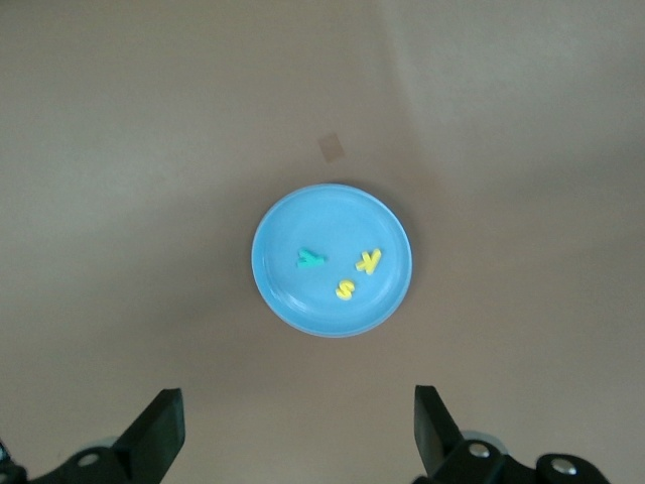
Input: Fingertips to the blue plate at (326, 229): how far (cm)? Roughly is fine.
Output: About 33 centimetres.
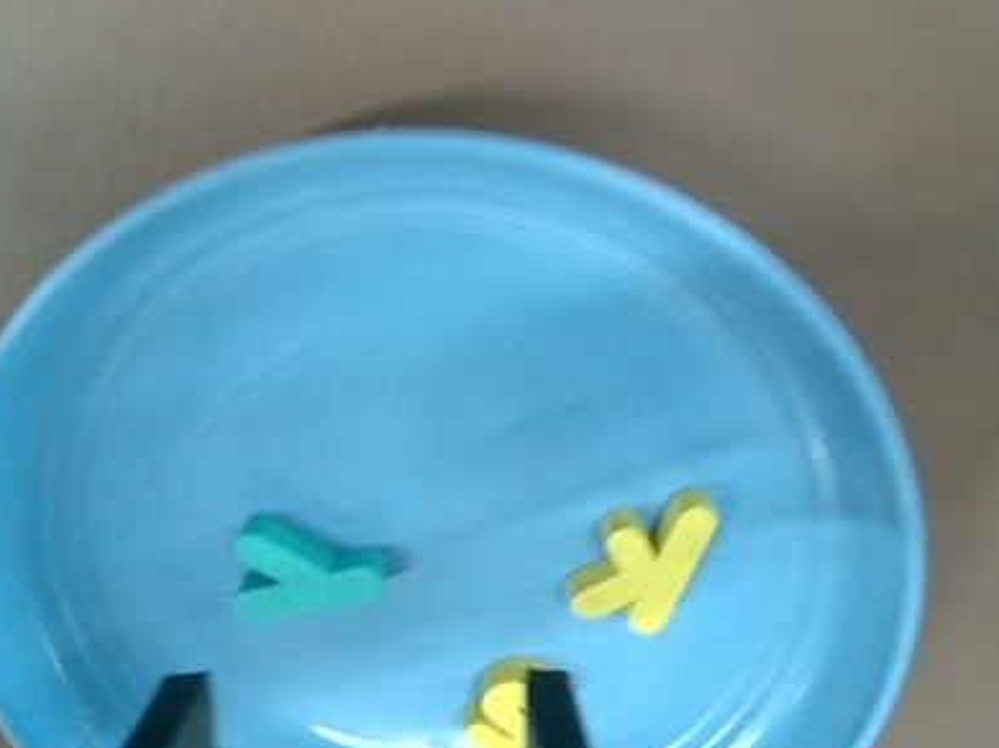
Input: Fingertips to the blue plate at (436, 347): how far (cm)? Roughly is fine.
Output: About 7 centimetres.
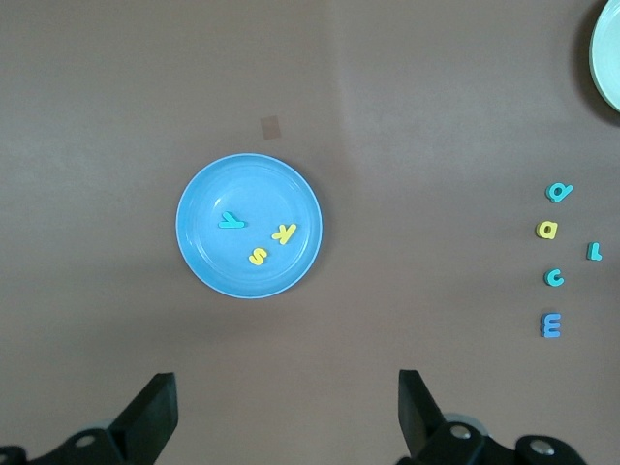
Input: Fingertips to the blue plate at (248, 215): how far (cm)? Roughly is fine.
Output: About 38 centimetres.
